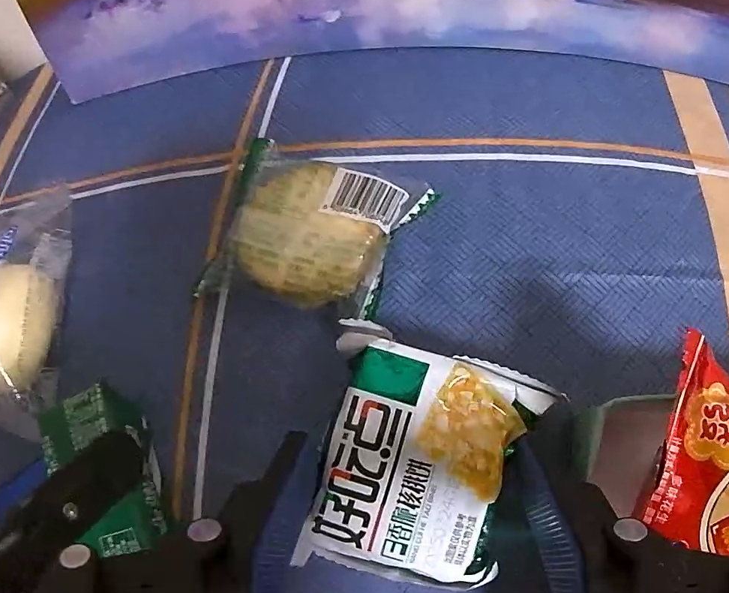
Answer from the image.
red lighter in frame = No
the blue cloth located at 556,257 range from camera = 15 cm
